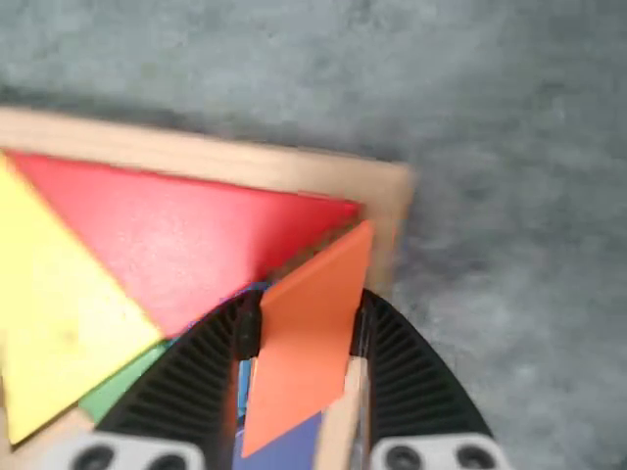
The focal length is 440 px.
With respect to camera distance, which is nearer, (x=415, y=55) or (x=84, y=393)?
(x=415, y=55)

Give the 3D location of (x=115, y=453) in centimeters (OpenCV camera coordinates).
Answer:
(-3.2, 3.7, 7.3)

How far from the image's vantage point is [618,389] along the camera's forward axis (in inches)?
5.46

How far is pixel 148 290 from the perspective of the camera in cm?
13.3

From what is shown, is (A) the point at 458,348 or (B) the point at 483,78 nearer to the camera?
(B) the point at 483,78

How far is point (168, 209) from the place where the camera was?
124mm

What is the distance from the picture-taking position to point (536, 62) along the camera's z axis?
0.11m

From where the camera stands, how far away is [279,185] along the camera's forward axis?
0.12 meters

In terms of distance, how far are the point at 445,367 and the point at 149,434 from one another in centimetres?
6.0

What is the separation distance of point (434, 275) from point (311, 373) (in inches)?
1.79

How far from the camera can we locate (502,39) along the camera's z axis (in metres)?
0.11

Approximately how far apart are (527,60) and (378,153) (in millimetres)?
43

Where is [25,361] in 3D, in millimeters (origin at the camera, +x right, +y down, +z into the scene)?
(-91, 42, 144)

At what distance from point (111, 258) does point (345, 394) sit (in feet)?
0.26

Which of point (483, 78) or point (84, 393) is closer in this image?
point (483, 78)

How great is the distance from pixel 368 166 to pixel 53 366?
118 millimetres

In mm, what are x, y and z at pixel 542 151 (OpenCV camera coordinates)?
(62, -21, 118)

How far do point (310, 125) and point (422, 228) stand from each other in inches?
1.69

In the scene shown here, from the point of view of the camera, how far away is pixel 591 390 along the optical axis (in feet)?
0.46

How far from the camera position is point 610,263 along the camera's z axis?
0.13 m

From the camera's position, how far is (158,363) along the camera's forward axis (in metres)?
0.09
